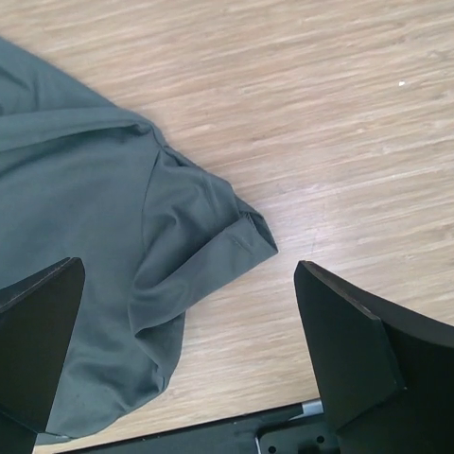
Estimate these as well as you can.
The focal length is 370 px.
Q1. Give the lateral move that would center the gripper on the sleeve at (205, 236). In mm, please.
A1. 12 mm to the right

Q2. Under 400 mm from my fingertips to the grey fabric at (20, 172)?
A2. yes

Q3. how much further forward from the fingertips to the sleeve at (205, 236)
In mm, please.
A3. 103 mm

